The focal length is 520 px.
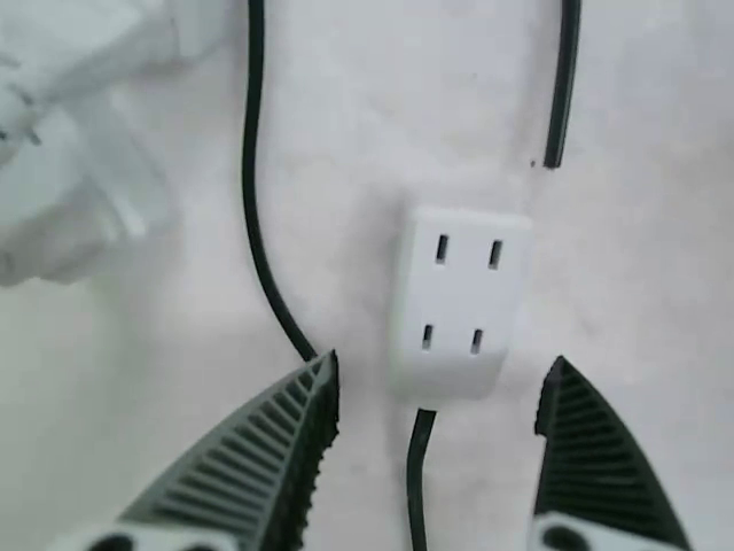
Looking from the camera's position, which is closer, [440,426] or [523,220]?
[523,220]

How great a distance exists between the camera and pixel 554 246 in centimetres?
14.3

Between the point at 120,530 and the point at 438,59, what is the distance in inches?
4.56

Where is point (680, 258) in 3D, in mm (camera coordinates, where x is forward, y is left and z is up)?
(142, -85, 5)

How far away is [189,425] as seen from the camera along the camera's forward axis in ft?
0.566

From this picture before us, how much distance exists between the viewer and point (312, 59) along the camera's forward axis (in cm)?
12.8

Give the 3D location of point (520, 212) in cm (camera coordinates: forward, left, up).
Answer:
(14.0, -4.1, 1.7)

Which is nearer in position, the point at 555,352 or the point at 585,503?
the point at 585,503

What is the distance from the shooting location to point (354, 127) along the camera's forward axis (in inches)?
5.26

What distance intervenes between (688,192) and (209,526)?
0.444 feet

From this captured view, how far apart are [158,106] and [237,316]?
6.2 centimetres

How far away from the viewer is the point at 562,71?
0.124 meters

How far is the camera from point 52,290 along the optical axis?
156 millimetres

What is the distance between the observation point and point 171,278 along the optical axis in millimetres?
153

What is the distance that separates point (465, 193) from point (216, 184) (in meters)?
0.067

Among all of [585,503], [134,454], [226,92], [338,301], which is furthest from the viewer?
[134,454]

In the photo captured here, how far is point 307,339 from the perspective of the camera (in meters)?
0.158

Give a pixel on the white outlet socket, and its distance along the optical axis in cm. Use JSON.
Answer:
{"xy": [459, 305], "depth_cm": 14.4}
